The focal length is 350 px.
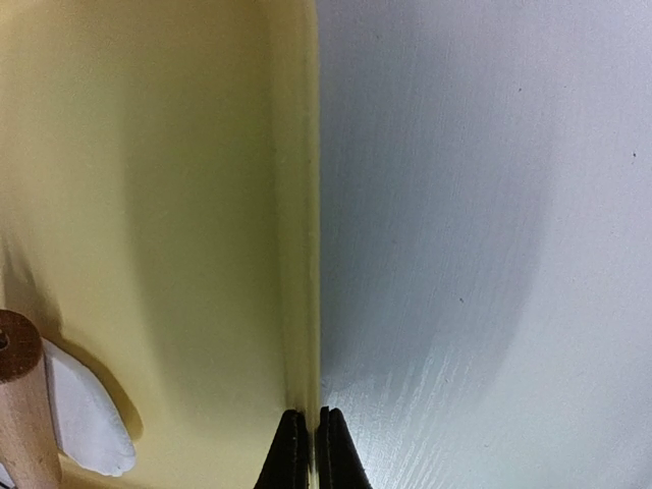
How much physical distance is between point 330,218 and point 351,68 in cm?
3.7

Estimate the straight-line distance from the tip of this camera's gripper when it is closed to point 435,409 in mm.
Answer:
40

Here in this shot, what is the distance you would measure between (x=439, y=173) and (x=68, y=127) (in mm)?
100

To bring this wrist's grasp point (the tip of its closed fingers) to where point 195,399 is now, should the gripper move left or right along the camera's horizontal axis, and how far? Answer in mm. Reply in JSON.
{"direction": "left", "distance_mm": 43}

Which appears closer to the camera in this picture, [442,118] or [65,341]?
[442,118]

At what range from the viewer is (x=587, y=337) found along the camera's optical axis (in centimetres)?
9.6

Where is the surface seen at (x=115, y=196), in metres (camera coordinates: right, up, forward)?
(-0.053, 0.013, 0.081)

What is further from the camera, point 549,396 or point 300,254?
point 549,396

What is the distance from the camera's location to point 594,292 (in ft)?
0.298

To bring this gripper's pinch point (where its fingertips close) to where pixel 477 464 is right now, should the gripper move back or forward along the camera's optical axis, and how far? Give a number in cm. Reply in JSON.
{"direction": "forward", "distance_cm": 2.4}

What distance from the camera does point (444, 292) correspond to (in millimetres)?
92

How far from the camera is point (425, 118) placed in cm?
7.8

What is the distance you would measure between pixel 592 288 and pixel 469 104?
73mm

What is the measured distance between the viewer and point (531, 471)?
122 millimetres

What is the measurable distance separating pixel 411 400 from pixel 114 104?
12.3 centimetres

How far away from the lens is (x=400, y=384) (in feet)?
0.337

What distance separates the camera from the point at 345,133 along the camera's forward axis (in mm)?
79

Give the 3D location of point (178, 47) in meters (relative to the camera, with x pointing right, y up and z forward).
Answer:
(-0.033, 0.046, 0.069)

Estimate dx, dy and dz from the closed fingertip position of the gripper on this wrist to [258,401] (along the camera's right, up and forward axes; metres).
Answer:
(-0.021, 0.002, 0.008)

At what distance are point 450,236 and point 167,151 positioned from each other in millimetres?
74

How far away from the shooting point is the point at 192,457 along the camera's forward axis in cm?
11.6

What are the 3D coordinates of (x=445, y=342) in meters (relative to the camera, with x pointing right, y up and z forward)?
(0.038, -0.029, 0.097)

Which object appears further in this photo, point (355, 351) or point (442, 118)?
point (355, 351)

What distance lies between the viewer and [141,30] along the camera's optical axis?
0.219 ft
